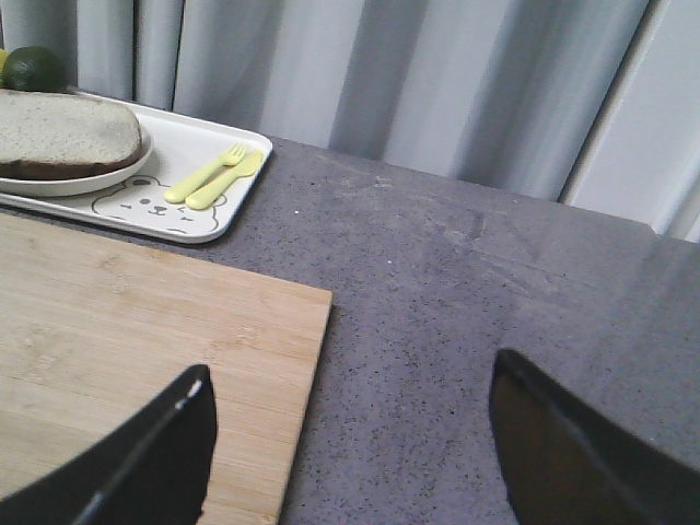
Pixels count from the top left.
> how far away is the spot at pixel (188, 235) from the camera in this shot
1: 47.2 centimetres
2: 31.1 centimetres
1
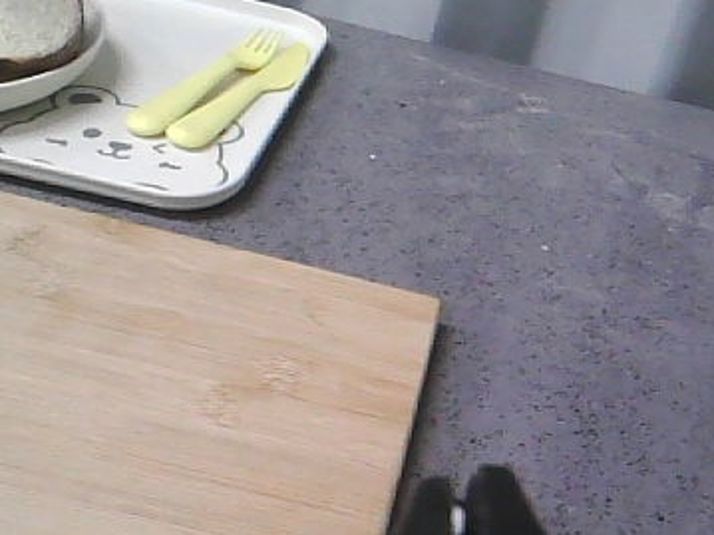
> how far away is the spot at pixel (563, 6) from the camera in this shot
1: 70.2 centimetres
2: 181.8 centimetres
3: 113.0 centimetres
1
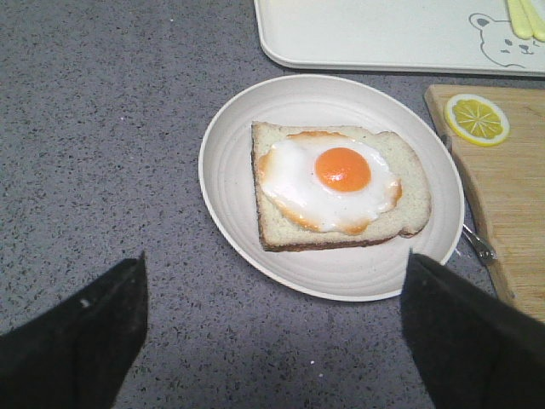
> how far away is the spot at pixel (111, 125) from the camera in this shot
1: 66.8 centimetres
2: 33.3 centimetres
3: 269.3 centimetres
4: 134.1 centimetres
2
